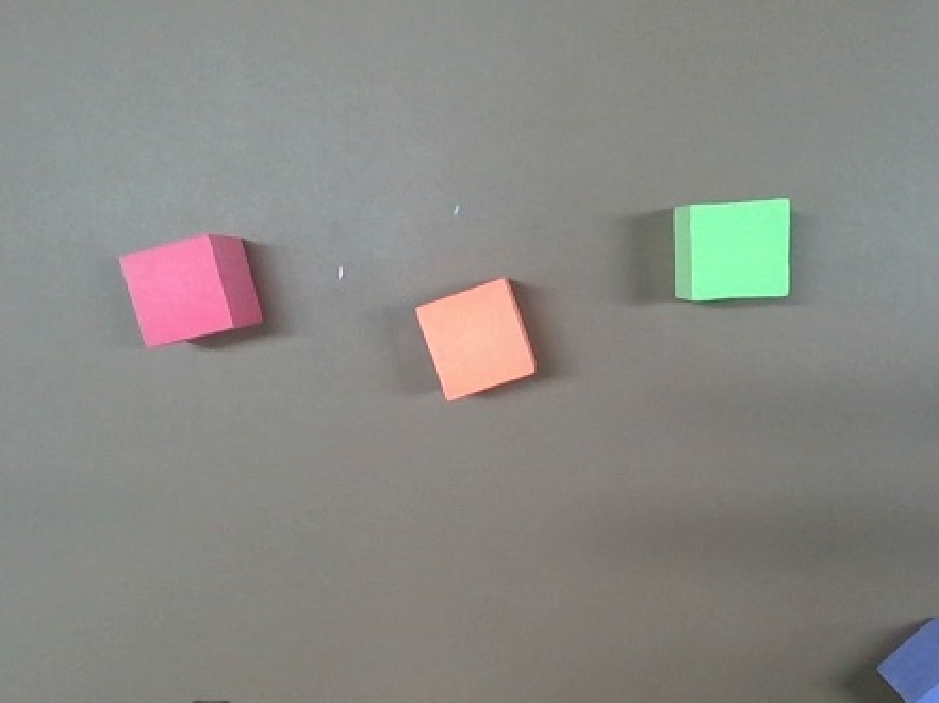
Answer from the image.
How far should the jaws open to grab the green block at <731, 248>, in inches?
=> 2.7 inches, roughly.
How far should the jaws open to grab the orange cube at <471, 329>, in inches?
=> 2.4 inches, roughly.
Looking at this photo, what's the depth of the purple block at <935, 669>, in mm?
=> 566 millimetres, roughly.
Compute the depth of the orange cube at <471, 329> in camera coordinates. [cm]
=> 51.3 centimetres.
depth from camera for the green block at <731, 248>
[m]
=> It's 0.508 metres away.
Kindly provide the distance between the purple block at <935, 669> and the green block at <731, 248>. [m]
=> Estimated: 0.323 metres.
